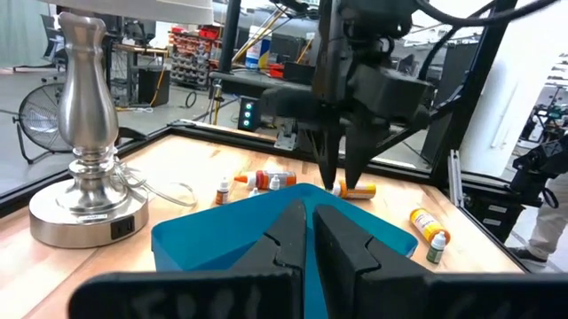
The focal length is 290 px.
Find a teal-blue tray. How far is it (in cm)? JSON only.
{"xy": [201, 240], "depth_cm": 33.4}
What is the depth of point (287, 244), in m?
0.069
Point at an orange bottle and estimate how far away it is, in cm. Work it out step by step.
Position in the image: (257, 178)
Opposite edges: (234, 179), (295, 179)
Apparent size = 295 - 234 = 61 px
Physical size ~ 13.0 cm
Distance from the camera = focal length * physical size / apparent size = 290 * 13.0 / 61 = 61.8 cm
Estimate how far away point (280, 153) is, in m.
0.860
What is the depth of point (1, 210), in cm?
39.7
